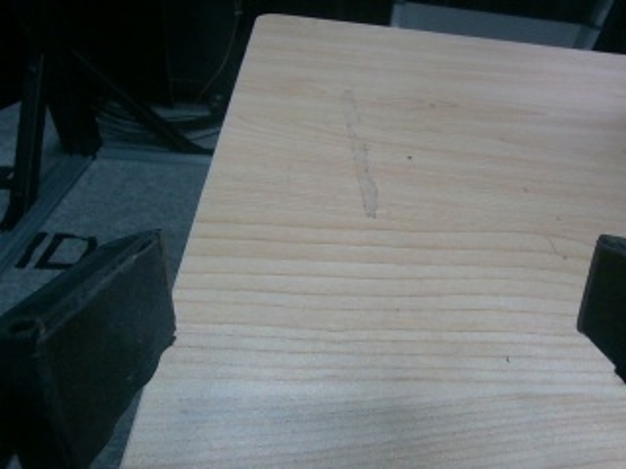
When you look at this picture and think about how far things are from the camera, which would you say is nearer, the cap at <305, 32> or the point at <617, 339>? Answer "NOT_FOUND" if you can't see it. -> NOT_FOUND
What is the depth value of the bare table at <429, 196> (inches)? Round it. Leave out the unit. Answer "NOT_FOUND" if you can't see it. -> 9
